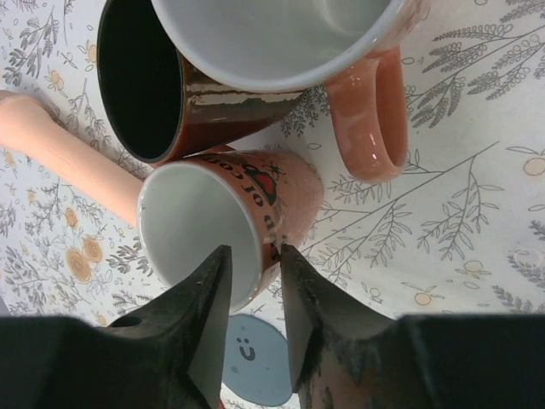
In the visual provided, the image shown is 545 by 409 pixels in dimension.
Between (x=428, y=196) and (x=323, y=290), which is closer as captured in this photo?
(x=323, y=290)

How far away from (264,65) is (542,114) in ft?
0.415

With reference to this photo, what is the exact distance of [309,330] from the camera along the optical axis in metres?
0.067

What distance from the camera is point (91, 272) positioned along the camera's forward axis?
37.2 centimetres

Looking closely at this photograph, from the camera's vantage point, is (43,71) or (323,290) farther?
(43,71)

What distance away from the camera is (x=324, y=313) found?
78mm

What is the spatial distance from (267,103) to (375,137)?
2.58 inches

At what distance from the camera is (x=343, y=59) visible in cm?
9.0

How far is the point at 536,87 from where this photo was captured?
15.7 cm

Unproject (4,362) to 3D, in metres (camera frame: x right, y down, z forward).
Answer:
(-0.023, 0.014, 0.031)

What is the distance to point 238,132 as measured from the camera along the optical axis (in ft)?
0.545

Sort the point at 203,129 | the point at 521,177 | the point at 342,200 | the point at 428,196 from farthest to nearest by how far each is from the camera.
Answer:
the point at 342,200, the point at 428,196, the point at 521,177, the point at 203,129

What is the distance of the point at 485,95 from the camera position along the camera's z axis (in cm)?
16.6

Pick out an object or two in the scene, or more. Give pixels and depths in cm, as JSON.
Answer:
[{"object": "black cup", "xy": [140, 85], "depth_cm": 16.4}, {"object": "pink cup", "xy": [268, 204], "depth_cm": 14.5}]

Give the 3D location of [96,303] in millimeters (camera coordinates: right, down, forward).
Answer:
(-189, 107, 386)

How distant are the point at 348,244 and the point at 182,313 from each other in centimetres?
15.6

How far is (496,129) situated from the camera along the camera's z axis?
0.552ft

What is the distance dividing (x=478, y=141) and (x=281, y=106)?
0.093 metres
